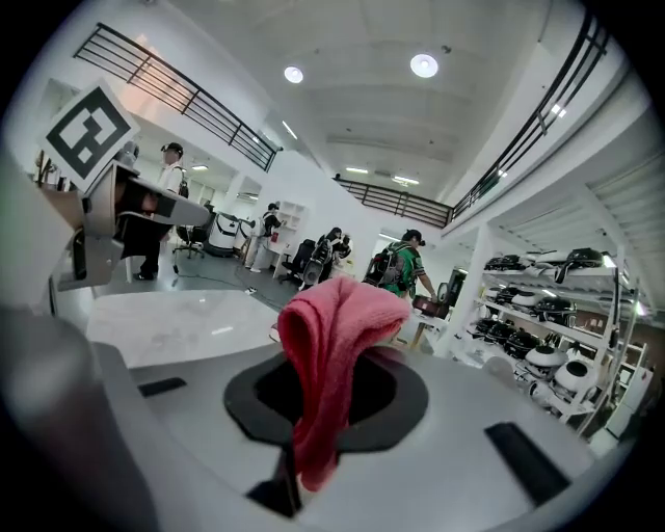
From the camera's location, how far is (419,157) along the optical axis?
204.97 inches

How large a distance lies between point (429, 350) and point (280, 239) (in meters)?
4.272

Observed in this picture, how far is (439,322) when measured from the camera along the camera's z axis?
1585mm

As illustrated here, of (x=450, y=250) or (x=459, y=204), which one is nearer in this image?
(x=459, y=204)

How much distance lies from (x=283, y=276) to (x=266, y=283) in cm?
70.4

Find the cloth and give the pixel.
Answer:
(327, 358)

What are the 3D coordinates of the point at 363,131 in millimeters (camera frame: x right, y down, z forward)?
(1224, -5030, 5063)

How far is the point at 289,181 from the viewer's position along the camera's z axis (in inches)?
161.51

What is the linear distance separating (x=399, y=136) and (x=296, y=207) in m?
4.729

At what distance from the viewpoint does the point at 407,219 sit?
4621 mm

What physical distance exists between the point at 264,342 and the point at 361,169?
8.859 meters

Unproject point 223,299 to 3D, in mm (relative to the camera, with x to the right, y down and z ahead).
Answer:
(-465, 172, 587)

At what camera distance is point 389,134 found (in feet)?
15.585

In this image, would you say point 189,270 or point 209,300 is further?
point 189,270

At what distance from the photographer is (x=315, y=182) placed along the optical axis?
3.873 m

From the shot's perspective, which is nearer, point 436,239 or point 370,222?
point 370,222

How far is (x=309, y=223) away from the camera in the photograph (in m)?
3.887

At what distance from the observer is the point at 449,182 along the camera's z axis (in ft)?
16.785
